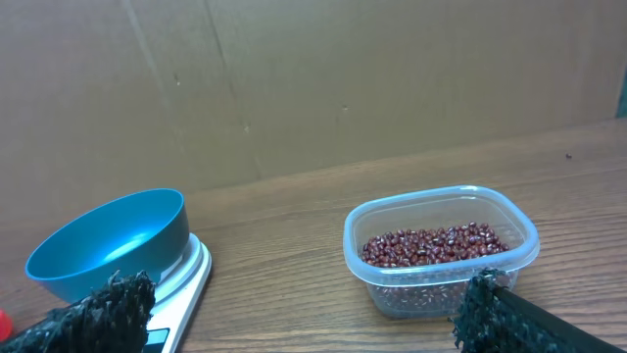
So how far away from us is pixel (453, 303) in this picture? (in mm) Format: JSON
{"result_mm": 267}
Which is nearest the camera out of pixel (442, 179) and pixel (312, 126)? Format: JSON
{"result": "pixel (442, 179)"}
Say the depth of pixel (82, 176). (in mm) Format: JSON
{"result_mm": 682}
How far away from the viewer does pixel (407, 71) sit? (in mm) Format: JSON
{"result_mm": 544}
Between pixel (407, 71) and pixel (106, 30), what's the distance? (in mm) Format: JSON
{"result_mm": 526}
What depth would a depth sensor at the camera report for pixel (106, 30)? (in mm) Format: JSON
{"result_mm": 549}
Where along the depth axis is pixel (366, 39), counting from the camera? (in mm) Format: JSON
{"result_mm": 527}
